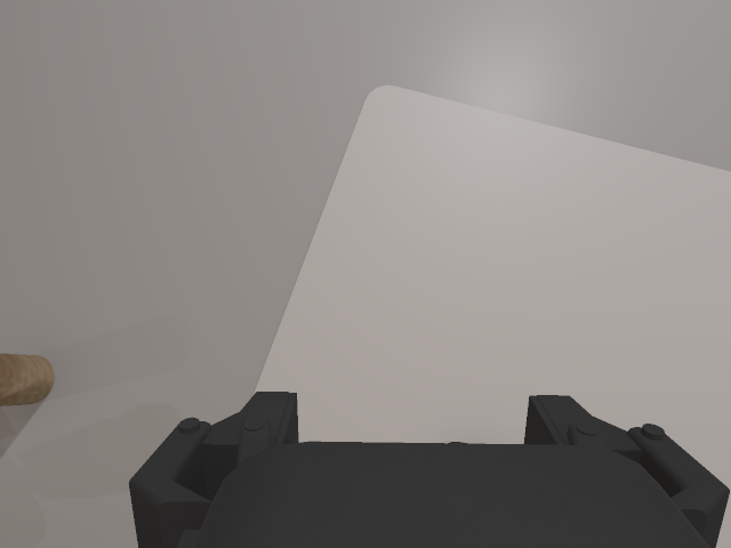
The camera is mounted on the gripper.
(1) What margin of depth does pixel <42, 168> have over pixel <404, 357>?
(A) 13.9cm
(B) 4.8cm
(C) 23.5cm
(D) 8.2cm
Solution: (B)
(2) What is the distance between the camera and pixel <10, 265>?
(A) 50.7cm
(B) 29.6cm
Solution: (B)
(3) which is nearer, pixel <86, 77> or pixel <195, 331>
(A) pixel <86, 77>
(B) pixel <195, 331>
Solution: (B)
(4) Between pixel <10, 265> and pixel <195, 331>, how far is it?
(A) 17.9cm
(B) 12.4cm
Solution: (B)
